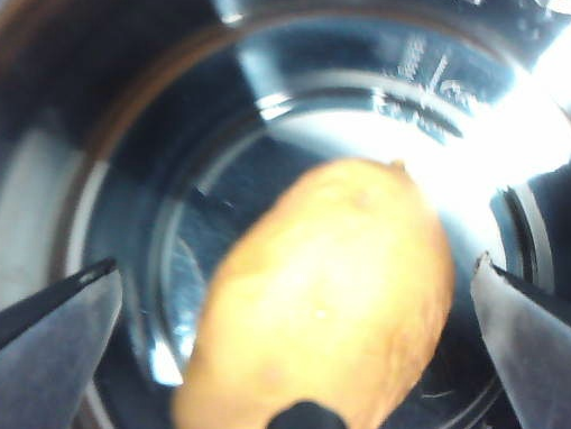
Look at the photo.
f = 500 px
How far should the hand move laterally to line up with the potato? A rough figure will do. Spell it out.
right: five millimetres
